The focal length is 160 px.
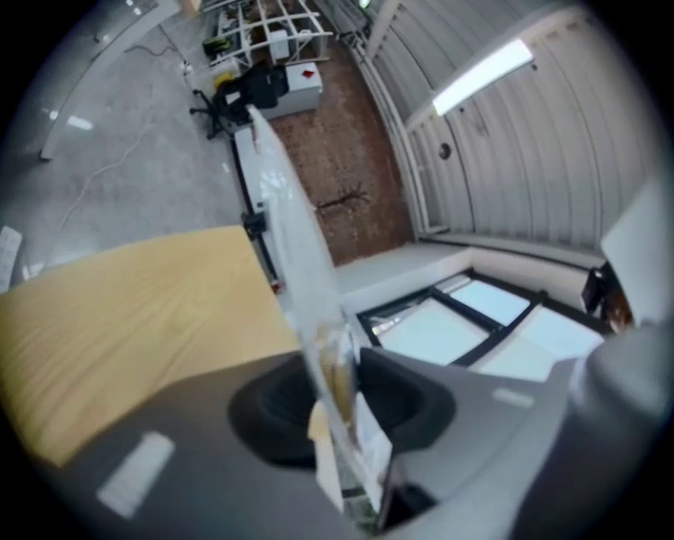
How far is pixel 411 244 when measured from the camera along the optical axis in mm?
2637

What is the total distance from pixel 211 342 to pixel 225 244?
0.19 m

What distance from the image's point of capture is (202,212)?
3.574ft

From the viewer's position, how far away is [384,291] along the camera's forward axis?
1.52m

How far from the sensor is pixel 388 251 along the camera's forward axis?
8.547ft

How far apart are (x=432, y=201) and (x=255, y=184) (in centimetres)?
285.1

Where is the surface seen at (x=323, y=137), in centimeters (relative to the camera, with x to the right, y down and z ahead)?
(-22.7, -207.1, 203.7)

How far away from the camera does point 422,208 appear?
2.10 m

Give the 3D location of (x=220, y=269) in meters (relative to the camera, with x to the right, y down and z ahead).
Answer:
(-0.195, -0.002, 0.228)

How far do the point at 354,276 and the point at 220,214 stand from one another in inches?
64.31

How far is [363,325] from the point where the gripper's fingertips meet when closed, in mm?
1397

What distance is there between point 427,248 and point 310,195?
1908mm

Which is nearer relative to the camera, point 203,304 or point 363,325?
point 203,304

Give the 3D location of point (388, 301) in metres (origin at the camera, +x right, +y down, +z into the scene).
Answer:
(0.504, 0.309, 1.555)

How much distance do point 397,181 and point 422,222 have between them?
81.6 cm

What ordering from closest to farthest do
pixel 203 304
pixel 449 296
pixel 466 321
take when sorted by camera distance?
pixel 203 304 < pixel 466 321 < pixel 449 296

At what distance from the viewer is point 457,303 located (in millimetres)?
1229

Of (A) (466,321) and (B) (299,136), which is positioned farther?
(B) (299,136)

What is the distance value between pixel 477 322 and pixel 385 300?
846 millimetres

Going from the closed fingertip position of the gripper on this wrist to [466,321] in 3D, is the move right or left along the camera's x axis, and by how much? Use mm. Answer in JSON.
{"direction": "right", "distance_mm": 1071}

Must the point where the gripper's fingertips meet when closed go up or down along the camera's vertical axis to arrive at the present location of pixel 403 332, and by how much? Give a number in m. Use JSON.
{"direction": "down", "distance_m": 0.512}

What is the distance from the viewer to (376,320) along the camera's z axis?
4.977 feet

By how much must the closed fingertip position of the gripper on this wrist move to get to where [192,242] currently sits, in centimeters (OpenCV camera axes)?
(-21.3, -9.4, 6.5)

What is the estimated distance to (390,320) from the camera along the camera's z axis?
154.4cm

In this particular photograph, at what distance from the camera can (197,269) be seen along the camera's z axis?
0.569 ft

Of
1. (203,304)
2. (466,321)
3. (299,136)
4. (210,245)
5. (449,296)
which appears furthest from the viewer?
(299,136)

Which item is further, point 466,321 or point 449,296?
point 449,296
